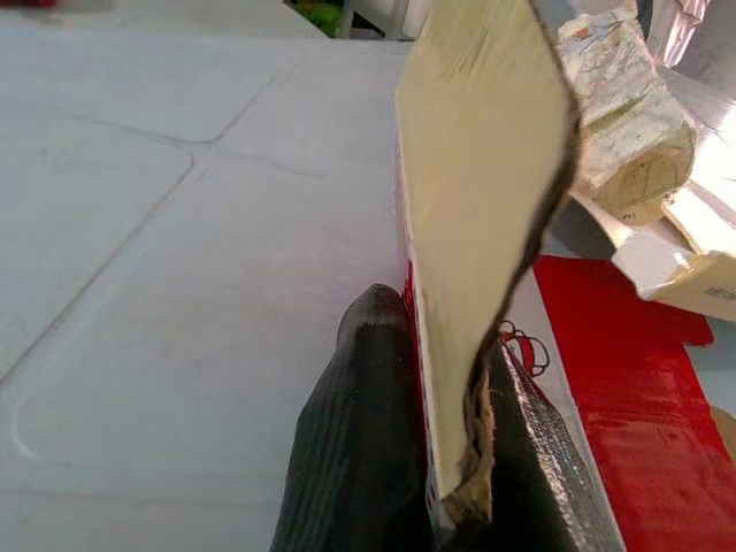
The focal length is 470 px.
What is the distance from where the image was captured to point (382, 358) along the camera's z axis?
6.6cm

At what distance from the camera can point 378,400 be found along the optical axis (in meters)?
0.061

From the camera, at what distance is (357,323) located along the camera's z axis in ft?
0.241

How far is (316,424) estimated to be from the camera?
0.203ft

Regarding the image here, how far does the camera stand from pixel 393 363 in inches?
2.59

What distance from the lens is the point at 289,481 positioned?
2.53 inches

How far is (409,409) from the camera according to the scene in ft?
0.203

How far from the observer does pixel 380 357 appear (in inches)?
2.60

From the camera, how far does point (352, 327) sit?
0.074 m
